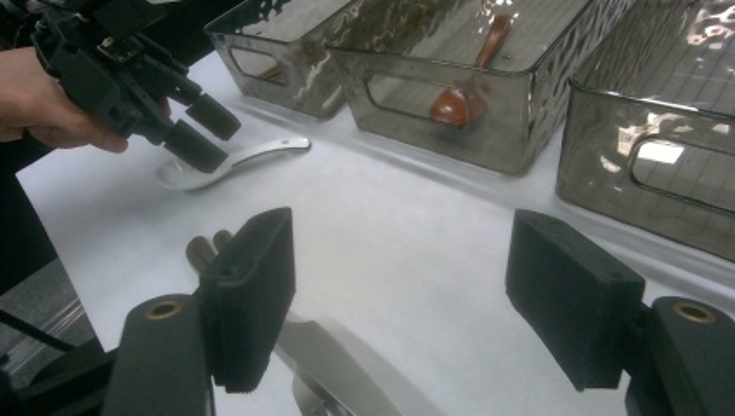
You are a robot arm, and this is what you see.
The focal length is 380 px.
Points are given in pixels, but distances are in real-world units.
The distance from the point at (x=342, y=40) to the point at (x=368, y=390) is 26.6 cm.
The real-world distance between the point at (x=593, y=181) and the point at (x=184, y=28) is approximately 59.1 cm.
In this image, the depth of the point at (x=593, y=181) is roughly 19.4 cm.
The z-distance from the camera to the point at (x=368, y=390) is 16.0 cm.
